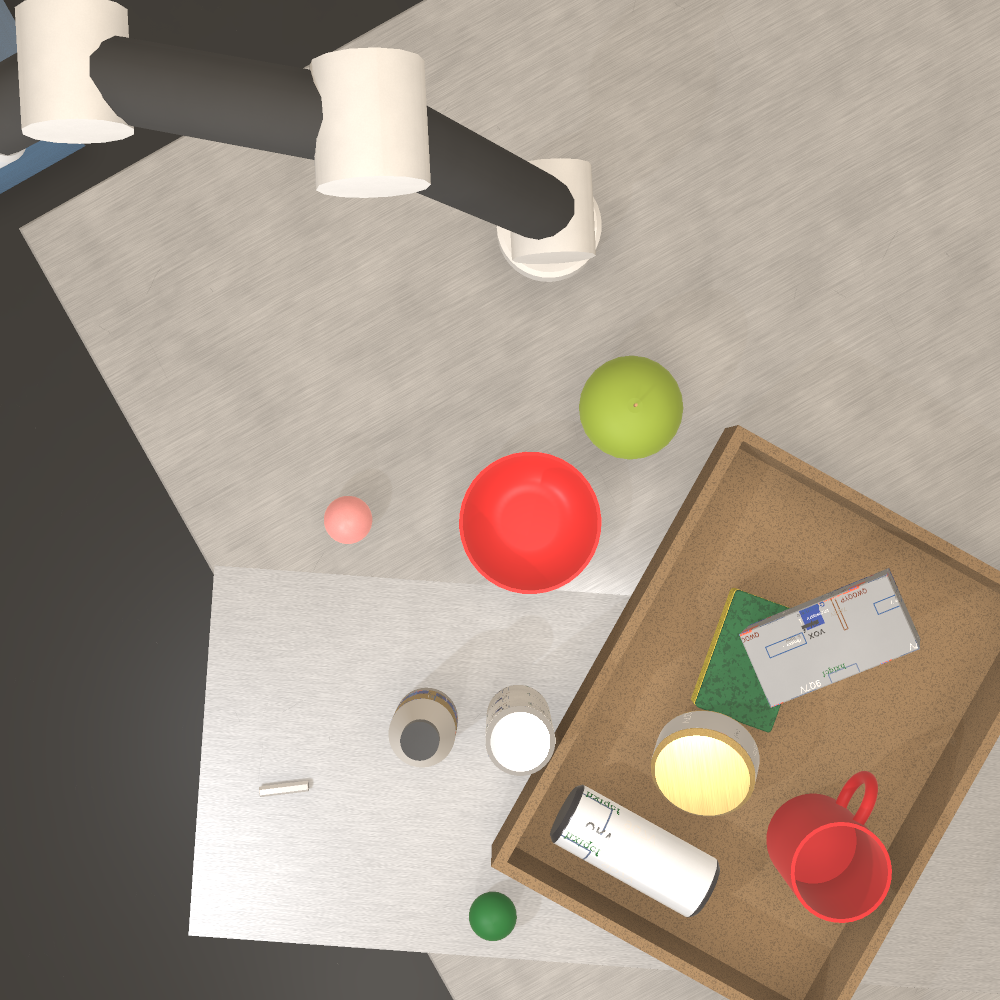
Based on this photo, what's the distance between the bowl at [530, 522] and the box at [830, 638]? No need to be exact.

0.3 m

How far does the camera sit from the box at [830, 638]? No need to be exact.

1.2 m

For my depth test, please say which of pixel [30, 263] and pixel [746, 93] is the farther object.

Pixel [30, 263]

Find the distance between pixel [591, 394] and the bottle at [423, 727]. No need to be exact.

0.3 m

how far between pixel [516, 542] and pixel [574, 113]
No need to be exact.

0.4 m

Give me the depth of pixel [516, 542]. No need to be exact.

1.3 m

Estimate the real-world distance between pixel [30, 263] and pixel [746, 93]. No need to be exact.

1.1 m

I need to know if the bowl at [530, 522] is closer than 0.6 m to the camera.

No

